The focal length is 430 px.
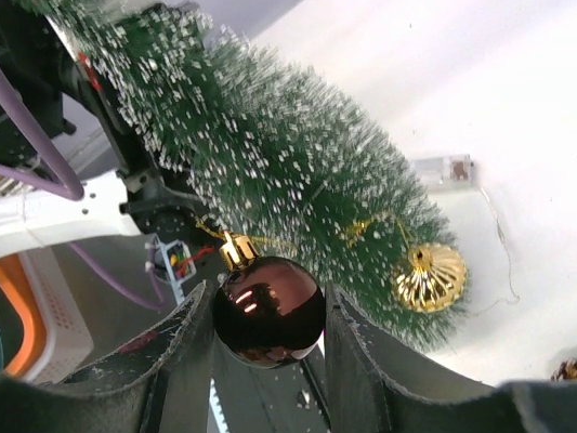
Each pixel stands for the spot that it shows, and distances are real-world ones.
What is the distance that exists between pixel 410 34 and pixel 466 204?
23.9 centimetres

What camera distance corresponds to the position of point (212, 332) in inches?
4.36

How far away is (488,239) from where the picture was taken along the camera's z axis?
0.43m

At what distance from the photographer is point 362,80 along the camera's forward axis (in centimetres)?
55.8

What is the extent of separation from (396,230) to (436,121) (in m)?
0.33

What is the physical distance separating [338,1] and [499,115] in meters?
0.29

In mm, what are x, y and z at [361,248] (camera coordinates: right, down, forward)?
(35, 16, 205)

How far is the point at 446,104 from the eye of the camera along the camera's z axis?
497 mm

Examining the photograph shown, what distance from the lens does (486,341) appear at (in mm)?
406

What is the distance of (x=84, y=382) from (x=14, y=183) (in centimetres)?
48.0

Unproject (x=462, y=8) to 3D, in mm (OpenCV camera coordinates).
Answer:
(212, -253, 526)

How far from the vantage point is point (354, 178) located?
18.9 centimetres

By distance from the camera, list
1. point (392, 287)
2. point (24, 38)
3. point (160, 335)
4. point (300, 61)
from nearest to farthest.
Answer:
point (160, 335), point (392, 287), point (24, 38), point (300, 61)

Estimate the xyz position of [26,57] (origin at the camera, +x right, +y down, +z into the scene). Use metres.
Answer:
(-0.166, -0.101, 0.269)

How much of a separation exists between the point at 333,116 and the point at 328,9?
51.0 cm

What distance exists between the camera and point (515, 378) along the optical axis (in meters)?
0.39

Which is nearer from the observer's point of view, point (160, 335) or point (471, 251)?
point (160, 335)

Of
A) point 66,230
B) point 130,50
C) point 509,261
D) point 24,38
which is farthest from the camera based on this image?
point 66,230

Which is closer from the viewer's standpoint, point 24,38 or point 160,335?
point 160,335

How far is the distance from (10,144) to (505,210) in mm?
446

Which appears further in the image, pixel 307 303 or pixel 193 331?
pixel 307 303

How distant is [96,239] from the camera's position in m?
0.68

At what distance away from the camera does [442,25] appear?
0.53 metres
